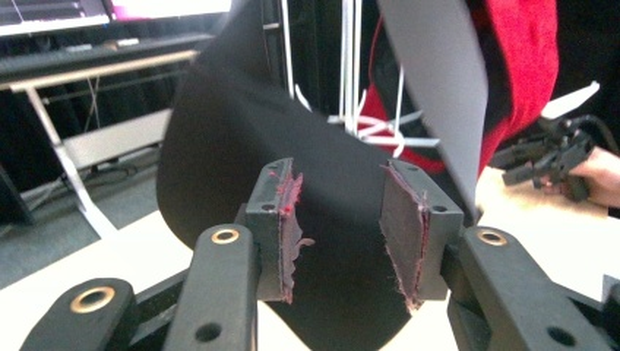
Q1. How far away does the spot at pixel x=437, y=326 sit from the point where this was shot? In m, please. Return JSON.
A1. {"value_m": 0.35}

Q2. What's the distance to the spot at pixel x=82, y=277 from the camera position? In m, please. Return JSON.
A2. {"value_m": 0.44}

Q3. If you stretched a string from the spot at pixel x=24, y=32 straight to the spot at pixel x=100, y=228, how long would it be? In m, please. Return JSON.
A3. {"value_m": 0.84}

